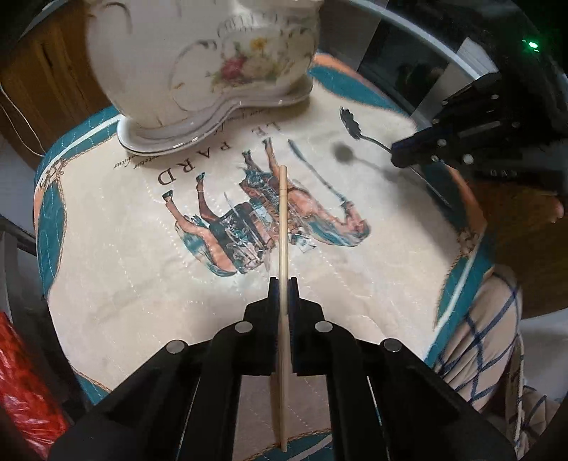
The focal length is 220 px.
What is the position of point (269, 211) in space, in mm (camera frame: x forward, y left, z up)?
(142, 8, 14)

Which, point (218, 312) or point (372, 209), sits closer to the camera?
point (218, 312)

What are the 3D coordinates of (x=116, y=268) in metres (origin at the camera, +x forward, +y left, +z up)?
(0.111, 0.107, -0.023)

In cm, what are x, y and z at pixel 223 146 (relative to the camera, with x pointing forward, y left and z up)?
(15.6, 4.5, 6.7)

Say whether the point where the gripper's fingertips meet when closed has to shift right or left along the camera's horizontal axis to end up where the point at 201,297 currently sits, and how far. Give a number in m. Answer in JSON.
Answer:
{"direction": "left", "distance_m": 0.046}

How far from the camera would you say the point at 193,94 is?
0.345ft

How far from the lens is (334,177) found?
0.16 metres

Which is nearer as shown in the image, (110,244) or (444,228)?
(110,244)

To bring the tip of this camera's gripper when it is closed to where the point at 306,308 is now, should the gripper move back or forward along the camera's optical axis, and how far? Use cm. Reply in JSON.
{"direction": "back", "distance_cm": 3.6}

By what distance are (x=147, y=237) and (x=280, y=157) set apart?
11.2cm

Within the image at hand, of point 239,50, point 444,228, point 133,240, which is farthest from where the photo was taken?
point 444,228

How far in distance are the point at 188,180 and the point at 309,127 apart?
11.4 centimetres

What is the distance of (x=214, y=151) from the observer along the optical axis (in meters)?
0.15

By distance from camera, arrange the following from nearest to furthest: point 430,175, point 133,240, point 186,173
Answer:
point 133,240, point 186,173, point 430,175

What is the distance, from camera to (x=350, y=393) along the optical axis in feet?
0.16

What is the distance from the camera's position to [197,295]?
0.12 metres

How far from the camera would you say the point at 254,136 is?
0.542ft

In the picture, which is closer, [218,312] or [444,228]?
[218,312]

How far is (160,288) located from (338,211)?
0.13m

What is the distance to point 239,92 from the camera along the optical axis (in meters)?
0.14

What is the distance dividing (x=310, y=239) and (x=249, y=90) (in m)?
0.12

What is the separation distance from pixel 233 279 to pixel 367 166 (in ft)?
0.46

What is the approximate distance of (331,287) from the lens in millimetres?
129

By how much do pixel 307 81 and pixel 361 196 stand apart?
0.12 meters

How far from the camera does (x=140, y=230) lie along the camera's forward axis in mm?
124

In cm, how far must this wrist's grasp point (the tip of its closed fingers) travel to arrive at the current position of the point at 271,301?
3.3

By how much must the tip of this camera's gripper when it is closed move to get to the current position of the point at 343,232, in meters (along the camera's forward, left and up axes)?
(0.015, -0.042, 0.035)
